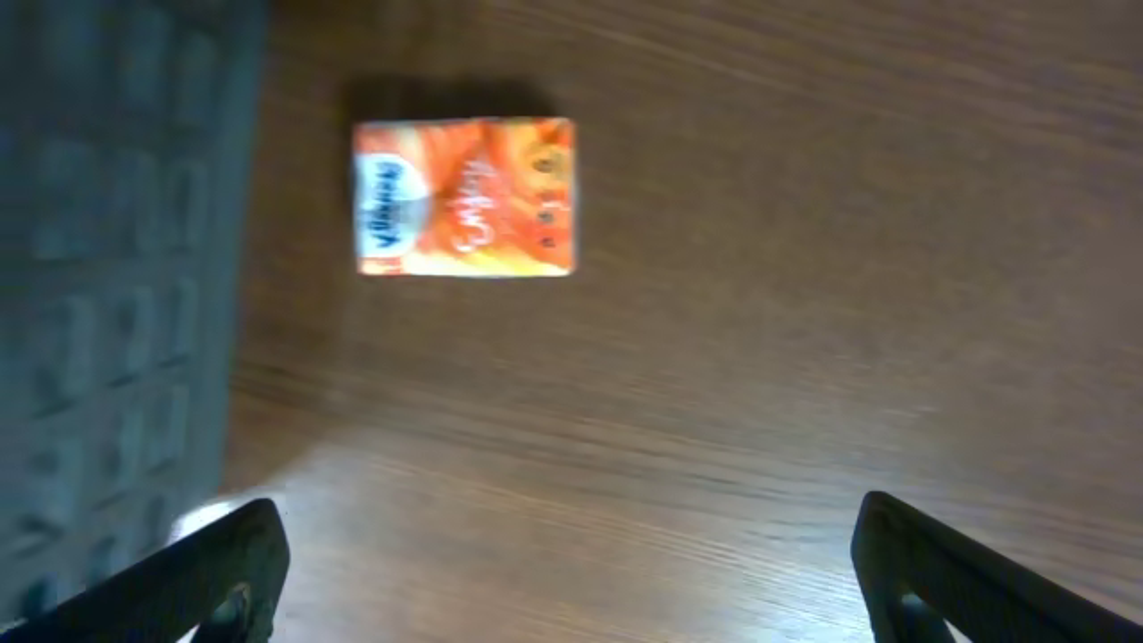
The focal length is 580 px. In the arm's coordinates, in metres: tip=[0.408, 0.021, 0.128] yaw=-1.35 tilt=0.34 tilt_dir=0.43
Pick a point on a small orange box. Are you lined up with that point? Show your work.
Small orange box: at (467, 181)
Going straight down, the gripper lands at: (594, 366)
Gap right in the picture: about -0.043 m
Gap up in the picture: about 0.068 m
Picture right, in the arm's axes = (cos(yaw), sin(yaw)) = (cos(-1.35), sin(-1.35)) = (0.219, -0.976)
Picture up, in the arm's axes = (-sin(yaw), cos(yaw)) = (0.976, 0.219)
Move = gap right * picture right + gap up * picture up = -0.043 * (0.219, -0.976) + 0.068 * (0.976, 0.219) = (0.057, 0.057) m
Goal = tip + move = (0.408, 0.021) + (0.057, 0.057) = (0.465, 0.078) m
Distance to move = sqrt(0.057^2 + 0.057^2) = 0.081 m
Lined up (within 0.02 m)? 0.081 >= 0.02, so no
